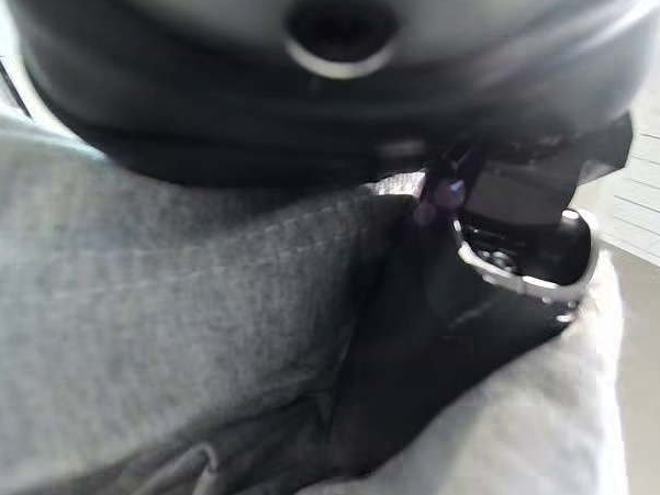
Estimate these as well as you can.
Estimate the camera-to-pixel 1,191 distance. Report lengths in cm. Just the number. 6.7
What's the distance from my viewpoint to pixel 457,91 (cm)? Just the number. 5.1
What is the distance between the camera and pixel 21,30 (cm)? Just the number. 4.8
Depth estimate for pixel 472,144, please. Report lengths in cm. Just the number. 6.2
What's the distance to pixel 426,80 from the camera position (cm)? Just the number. 5.1
